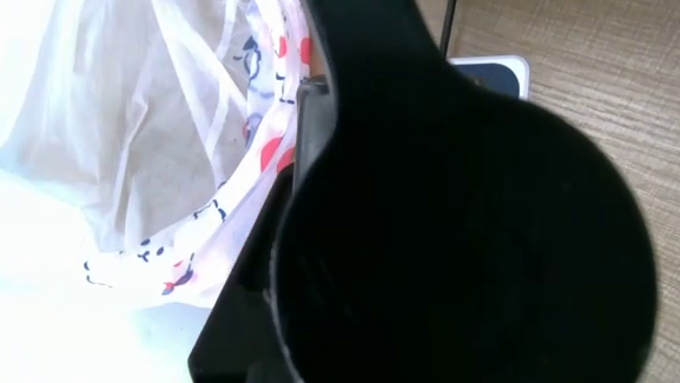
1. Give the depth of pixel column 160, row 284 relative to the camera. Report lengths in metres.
0.224
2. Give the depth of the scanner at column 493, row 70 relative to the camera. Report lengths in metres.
0.159
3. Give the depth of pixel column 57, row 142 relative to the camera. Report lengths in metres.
0.308
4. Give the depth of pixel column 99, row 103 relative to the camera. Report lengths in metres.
0.319
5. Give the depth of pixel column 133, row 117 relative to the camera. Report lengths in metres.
0.318
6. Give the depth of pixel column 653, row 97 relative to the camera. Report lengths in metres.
0.190
